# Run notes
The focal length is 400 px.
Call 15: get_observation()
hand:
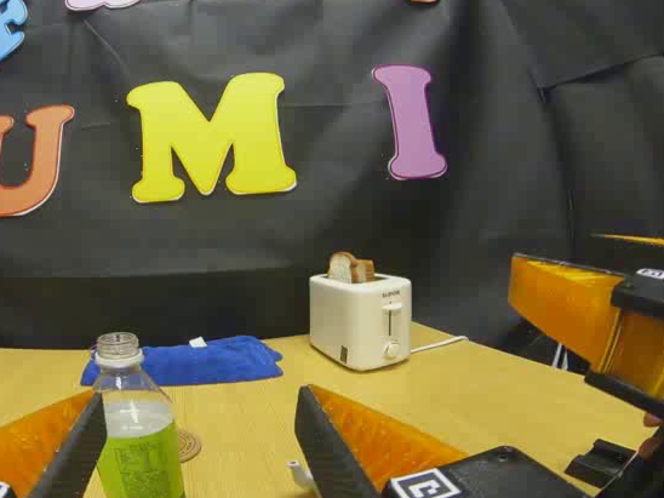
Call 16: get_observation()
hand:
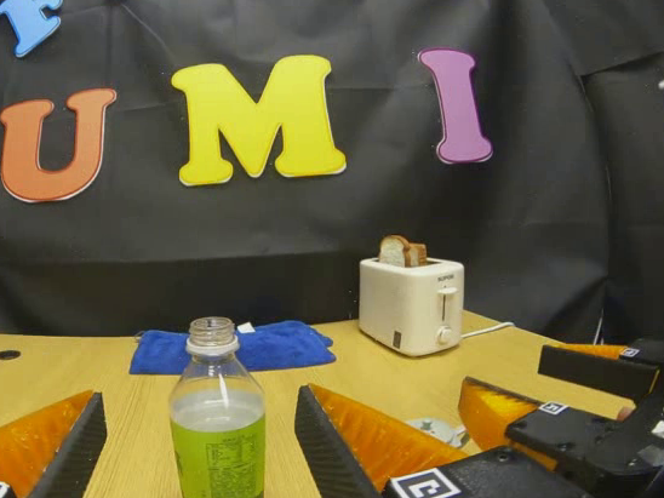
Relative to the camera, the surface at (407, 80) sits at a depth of seventy-eight centimetres.
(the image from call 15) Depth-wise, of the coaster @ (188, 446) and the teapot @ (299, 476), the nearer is the teapot.
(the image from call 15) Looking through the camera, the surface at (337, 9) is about seventy-nine centimetres away.
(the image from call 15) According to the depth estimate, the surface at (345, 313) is fifty-eight centimetres from the camera.
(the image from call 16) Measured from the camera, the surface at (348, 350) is sixty-two centimetres away.
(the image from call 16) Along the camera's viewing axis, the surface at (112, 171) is sixty-three centimetres out.
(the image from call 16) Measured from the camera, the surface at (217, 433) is seventeen centimetres away.
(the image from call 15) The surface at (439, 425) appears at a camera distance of forty centimetres.
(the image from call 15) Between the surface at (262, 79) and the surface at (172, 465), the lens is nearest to the surface at (172, 465).
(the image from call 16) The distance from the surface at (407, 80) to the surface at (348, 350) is sixty-four centimetres.
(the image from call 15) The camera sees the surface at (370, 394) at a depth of fifty centimetres.
